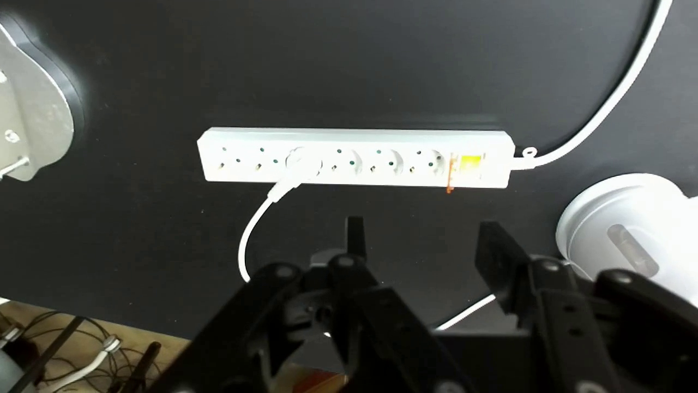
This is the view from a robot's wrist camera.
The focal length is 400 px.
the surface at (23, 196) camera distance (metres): 0.52
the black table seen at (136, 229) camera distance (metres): 0.53
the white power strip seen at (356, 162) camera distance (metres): 0.42
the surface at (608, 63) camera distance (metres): 0.38
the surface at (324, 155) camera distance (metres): 0.41
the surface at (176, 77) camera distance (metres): 0.42
